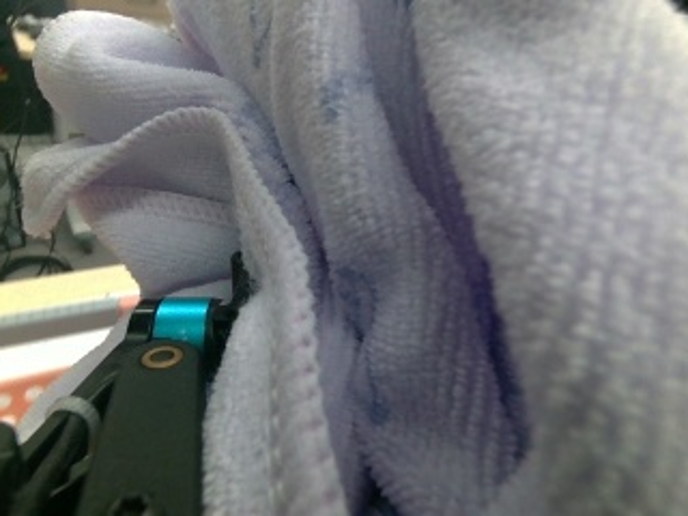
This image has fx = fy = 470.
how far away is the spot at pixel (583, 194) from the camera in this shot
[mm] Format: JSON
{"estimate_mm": 51}
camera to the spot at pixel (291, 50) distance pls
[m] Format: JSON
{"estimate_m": 0.075}
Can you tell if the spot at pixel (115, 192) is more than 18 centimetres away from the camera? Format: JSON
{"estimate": false}
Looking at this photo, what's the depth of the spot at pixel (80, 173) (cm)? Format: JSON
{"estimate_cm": 9.7}
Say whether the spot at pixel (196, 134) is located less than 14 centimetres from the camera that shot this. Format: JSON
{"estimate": true}
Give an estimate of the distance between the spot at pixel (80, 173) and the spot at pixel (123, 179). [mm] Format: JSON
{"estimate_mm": 9}
